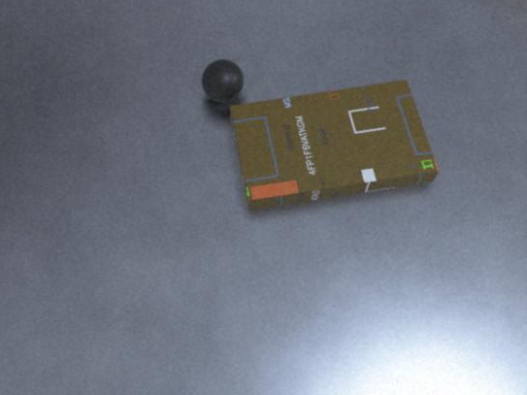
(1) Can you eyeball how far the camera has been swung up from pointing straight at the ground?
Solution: 25°
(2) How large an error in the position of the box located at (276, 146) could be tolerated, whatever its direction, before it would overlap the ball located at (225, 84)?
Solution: 11 millimeters
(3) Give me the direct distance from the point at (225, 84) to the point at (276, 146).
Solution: 90 millimeters
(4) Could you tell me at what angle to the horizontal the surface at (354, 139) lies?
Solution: 0°
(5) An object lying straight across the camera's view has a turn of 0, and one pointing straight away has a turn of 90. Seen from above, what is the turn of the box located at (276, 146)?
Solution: 10°
